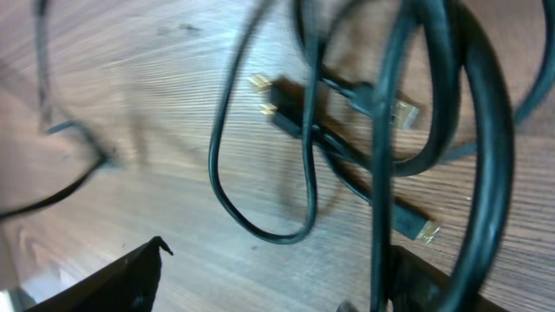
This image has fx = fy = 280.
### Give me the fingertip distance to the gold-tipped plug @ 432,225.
9.4 centimetres.

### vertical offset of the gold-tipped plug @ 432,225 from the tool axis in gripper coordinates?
Down: 2.1 centimetres.

